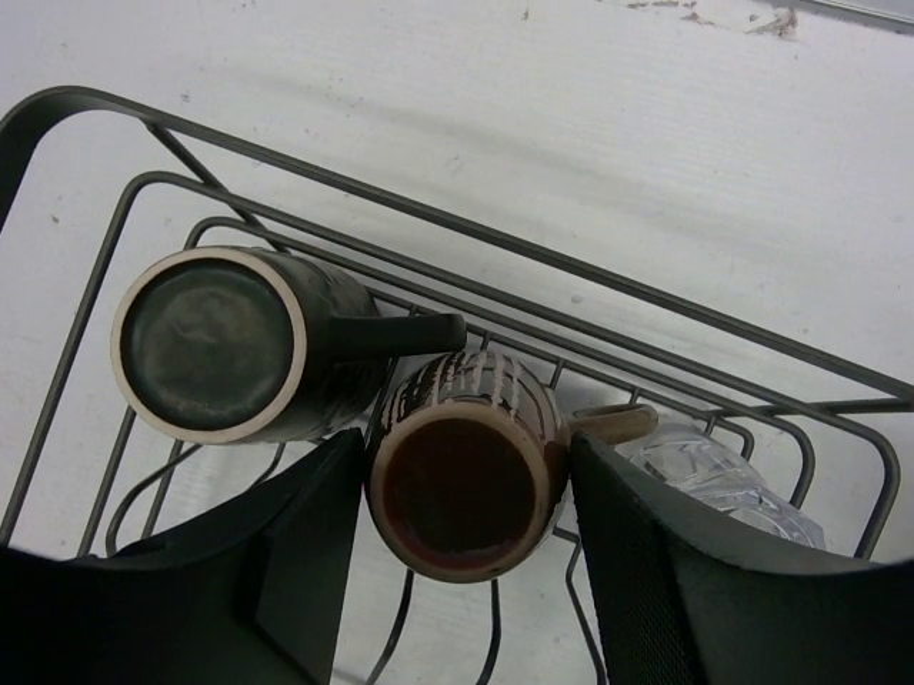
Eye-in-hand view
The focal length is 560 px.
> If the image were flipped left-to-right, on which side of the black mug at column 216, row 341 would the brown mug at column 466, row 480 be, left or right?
left
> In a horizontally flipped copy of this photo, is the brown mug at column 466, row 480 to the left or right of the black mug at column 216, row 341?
left
